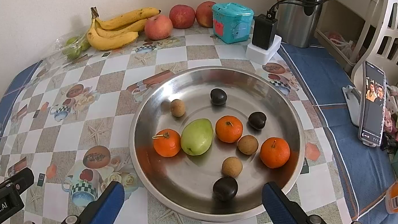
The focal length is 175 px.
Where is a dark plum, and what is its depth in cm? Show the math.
Pixel: (225, 188)
Opposite edges: (212, 189), (238, 189)
Span in the image = 238 - 212 = 26 px
Real span ≈ 2.9 cm
Depth = focal length × real span / span in the image = 175 × 2.9 / 26 = 19.5 cm
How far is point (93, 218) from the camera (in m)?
0.07
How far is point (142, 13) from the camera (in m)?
0.39
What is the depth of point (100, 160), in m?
0.24
